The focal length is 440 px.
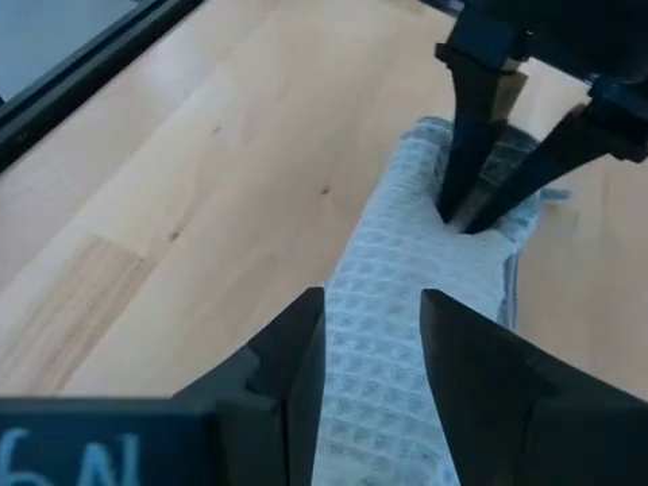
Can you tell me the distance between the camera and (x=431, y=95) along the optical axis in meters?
0.277

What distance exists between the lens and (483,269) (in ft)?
0.645

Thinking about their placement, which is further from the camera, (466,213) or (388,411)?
(466,213)

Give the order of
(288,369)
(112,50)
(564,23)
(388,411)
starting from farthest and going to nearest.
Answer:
(112,50)
(388,411)
(564,23)
(288,369)

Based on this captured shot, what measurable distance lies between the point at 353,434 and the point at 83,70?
235 millimetres

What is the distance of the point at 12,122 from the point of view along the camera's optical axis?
0.705 ft

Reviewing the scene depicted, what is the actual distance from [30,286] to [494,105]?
201mm

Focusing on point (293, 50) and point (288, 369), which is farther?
point (293, 50)

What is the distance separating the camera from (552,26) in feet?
0.397

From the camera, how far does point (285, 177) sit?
0.224m

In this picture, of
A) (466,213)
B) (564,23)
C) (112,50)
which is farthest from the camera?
(112,50)

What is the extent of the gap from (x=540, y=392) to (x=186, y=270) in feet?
0.509

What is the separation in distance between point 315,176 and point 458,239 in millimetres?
78

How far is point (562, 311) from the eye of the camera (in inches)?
7.90

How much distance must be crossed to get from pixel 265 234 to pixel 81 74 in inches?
5.62

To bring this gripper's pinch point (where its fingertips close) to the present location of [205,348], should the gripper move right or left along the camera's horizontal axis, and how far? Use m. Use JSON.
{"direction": "left", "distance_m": 0.057}

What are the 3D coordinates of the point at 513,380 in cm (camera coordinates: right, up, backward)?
(2.8, -2.0, -6.4)

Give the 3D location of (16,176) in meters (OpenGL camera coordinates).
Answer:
(-0.143, 0.031, -0.202)

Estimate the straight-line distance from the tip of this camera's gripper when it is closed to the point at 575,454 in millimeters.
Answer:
61

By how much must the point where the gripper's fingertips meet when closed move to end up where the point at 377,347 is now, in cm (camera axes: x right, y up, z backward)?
(0.9, -2.1, -5.6)

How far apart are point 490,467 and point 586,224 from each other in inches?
7.96

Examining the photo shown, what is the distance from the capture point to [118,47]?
0.256 metres

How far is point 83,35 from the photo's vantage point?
0.862 feet

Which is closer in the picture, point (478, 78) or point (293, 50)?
point (478, 78)

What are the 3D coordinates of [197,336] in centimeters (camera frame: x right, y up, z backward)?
(-5.0, -3.7, -17.2)

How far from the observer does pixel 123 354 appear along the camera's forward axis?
0.541 ft

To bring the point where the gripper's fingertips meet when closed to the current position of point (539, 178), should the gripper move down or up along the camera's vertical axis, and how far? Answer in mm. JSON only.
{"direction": "up", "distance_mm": 45}
